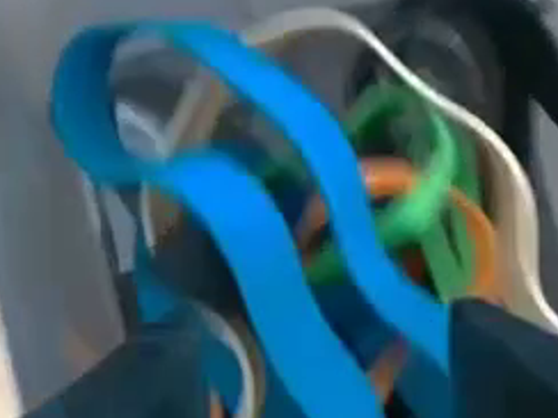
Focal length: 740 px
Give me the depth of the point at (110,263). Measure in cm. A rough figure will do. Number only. 19
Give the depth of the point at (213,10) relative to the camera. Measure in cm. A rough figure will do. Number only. 20
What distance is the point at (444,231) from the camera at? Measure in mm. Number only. 164
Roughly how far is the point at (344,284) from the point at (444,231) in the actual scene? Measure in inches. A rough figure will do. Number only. 1
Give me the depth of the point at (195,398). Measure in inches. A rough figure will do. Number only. 4
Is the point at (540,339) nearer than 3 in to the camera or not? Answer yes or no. no
